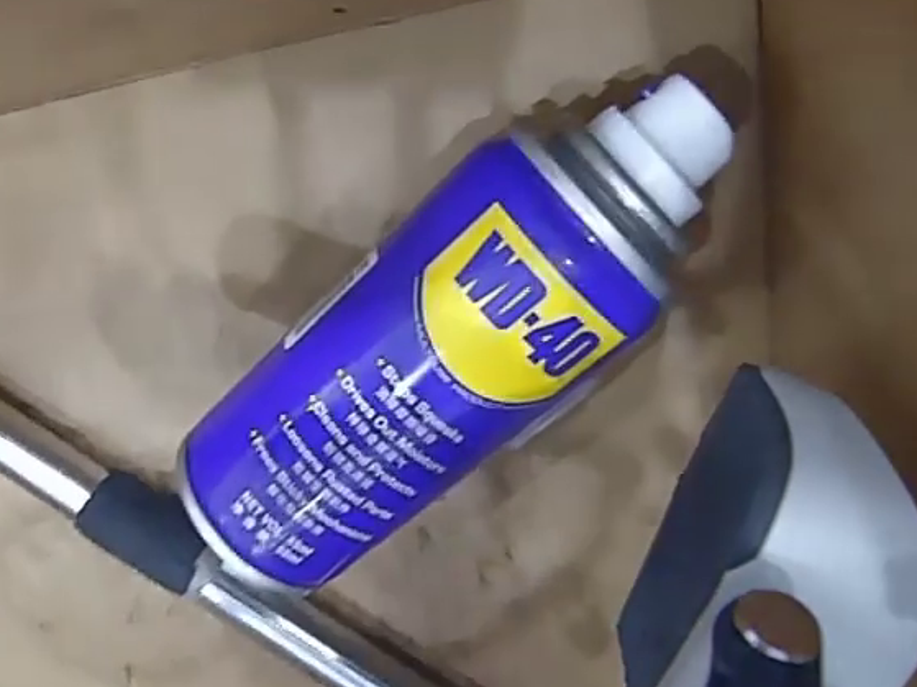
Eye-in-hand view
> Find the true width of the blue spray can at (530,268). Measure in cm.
4.2 centimeters.
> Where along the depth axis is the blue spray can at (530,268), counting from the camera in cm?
12.5 centimeters.
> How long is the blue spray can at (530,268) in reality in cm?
12.0 centimeters.
